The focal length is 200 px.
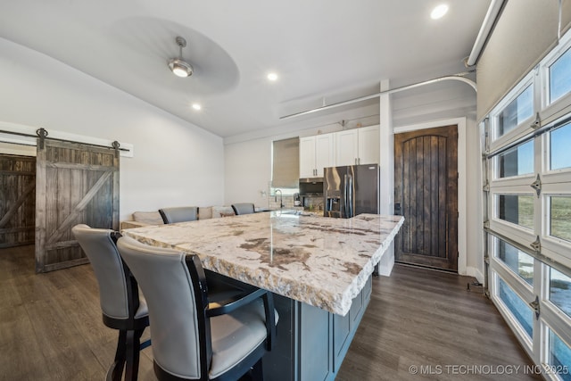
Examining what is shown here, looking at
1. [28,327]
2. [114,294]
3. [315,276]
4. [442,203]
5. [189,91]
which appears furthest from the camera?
[189,91]

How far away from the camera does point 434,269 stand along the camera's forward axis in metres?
3.25

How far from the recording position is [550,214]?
141cm

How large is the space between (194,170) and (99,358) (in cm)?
450

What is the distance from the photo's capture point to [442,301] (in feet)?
7.63

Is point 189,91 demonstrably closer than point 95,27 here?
No

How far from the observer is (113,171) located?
404cm

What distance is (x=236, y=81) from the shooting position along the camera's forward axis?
11.6ft

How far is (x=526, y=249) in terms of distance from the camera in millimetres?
1595

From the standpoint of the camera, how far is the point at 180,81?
376cm

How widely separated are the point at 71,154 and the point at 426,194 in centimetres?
614

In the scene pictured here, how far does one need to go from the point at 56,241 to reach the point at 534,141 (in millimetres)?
6207

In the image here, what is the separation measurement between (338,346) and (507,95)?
2597 mm

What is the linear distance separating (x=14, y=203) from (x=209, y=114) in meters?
5.42

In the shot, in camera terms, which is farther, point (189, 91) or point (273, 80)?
point (189, 91)

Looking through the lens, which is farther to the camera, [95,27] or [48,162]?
[48,162]

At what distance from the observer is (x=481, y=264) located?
2.77 m

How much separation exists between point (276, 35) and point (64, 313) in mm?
3892

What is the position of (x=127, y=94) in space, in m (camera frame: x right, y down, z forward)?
(-3.38, -2.05, 4.31)

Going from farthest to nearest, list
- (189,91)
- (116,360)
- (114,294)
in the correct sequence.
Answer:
1. (189,91)
2. (116,360)
3. (114,294)

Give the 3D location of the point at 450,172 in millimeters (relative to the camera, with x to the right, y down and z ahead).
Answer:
(2544, -276, 3127)

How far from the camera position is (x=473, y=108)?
299 centimetres

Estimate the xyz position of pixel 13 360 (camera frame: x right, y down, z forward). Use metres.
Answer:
(-2.07, 1.29, 1.54)
